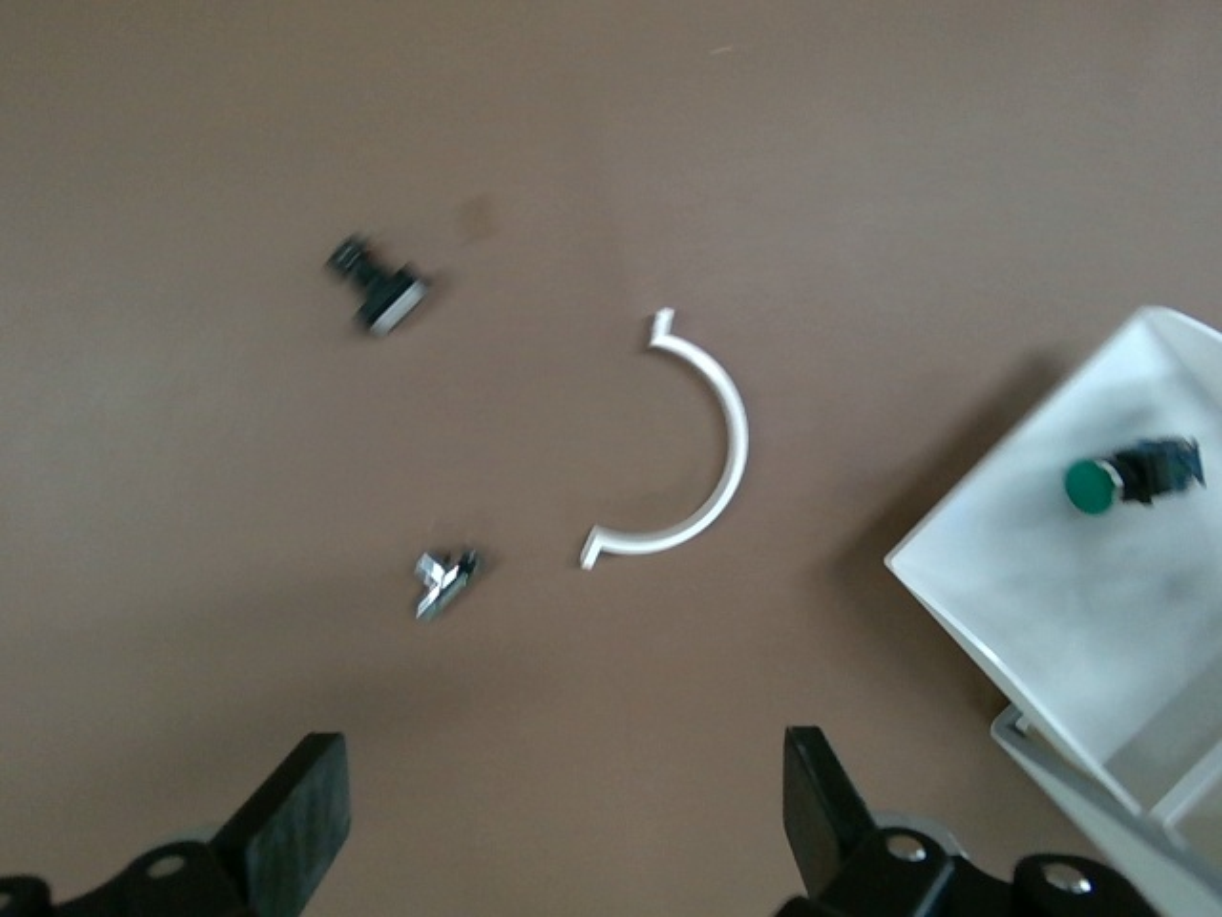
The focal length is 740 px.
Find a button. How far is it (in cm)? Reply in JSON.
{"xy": [1127, 478], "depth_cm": 49.4}
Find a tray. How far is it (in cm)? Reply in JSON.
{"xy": [1070, 593], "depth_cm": 53.5}
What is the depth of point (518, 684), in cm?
56.7
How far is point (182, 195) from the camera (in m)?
0.511
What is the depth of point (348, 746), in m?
0.560
